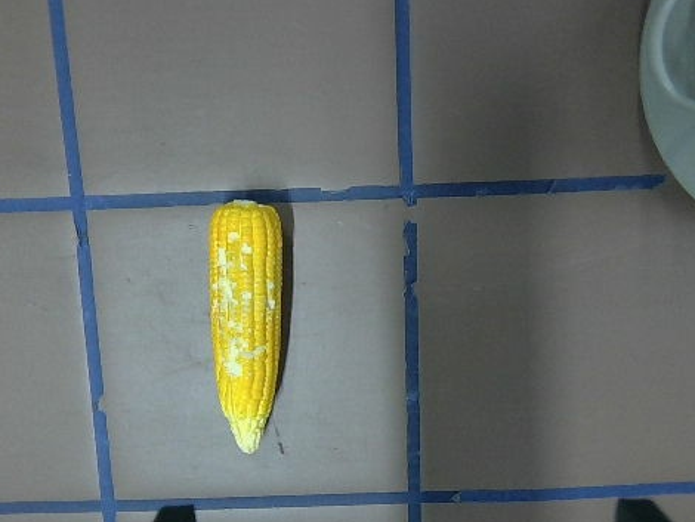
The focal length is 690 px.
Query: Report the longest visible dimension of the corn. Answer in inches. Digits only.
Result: 7.1
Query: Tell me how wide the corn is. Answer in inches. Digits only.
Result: 1.8
